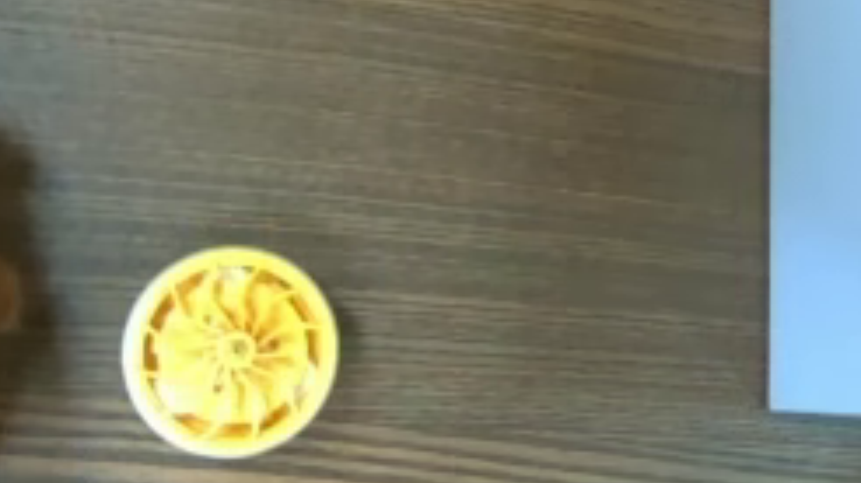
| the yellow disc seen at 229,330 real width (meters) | 0.050 |
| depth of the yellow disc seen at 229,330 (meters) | 0.274 |
